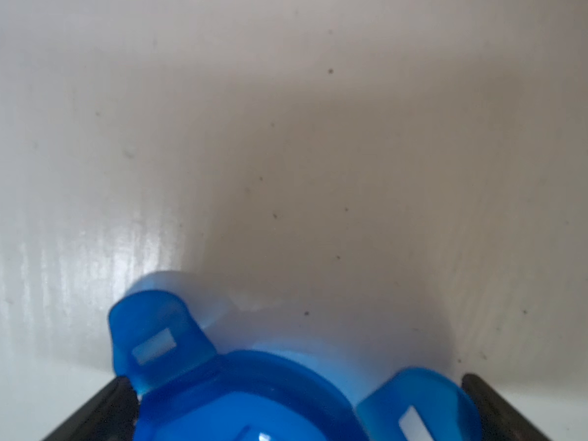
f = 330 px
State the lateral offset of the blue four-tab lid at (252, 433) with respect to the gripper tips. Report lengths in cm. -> Left 1.1 cm
